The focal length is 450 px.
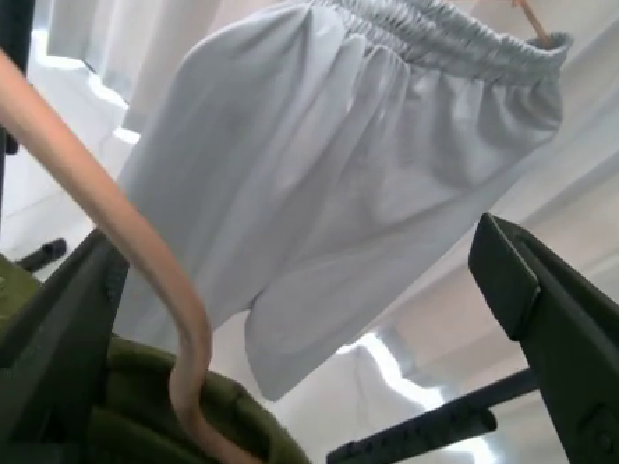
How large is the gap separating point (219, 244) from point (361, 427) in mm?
1026

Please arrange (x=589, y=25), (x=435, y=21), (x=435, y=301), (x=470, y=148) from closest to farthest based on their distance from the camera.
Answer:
1. (x=435, y=21)
2. (x=470, y=148)
3. (x=589, y=25)
4. (x=435, y=301)

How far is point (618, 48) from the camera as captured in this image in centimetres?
84.6

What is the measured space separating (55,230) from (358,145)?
1046mm

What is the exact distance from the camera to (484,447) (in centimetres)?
146.4

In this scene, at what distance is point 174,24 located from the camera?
124.5cm

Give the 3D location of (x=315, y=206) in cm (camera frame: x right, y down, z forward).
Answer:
(0.6, -2.5, 45.0)

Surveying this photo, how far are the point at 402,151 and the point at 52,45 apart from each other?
1539 millimetres

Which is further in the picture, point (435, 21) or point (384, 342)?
point (384, 342)

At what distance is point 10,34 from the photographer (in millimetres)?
546

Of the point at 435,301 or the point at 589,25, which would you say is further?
the point at 435,301

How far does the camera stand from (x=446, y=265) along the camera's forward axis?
1189 millimetres

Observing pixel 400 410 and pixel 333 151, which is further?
pixel 400 410

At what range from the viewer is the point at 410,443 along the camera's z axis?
57.3 cm

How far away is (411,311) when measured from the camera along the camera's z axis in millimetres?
1360

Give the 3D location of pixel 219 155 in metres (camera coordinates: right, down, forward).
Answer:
(-0.069, -0.059, 0.343)

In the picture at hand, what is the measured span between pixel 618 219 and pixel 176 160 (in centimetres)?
95.8

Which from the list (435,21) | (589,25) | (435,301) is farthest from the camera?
(435,301)

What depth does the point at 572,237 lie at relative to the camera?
1.027m

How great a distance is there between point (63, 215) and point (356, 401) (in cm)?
97.4

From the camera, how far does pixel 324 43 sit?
0.295m

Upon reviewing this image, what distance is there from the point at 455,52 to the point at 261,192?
0.578 feet

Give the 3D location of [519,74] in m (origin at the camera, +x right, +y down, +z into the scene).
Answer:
(0.163, -0.123, 0.367)
